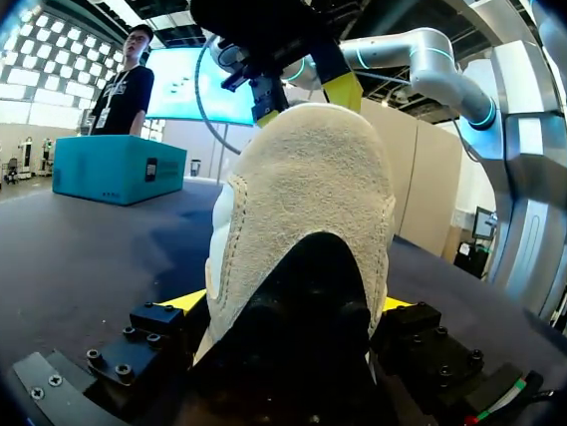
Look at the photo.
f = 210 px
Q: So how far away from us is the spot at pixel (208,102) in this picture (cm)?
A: It's about 134.7 centimetres away.
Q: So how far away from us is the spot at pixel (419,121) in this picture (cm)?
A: It's about 199.6 centimetres away.
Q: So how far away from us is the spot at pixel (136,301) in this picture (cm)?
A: It's about 11.3 centimetres away.
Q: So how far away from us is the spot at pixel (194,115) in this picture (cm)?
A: It's about 134.8 centimetres away.
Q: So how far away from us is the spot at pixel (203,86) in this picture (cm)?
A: It's about 131.4 centimetres away.
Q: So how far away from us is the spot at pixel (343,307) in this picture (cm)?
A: It's about 6.2 centimetres away.
